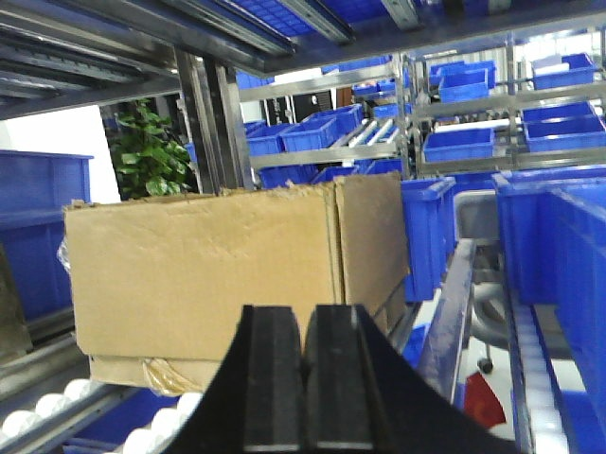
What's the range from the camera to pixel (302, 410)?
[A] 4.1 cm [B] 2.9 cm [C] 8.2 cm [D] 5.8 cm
[C] 8.2 cm
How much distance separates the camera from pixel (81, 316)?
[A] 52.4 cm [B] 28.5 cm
[A] 52.4 cm
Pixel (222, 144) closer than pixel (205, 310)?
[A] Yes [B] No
[B] No
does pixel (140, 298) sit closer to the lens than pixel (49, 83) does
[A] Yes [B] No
[A] Yes
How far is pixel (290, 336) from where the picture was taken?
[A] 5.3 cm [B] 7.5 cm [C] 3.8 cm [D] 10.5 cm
[D] 10.5 cm
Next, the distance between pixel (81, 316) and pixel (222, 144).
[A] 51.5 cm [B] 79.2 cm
[A] 51.5 cm
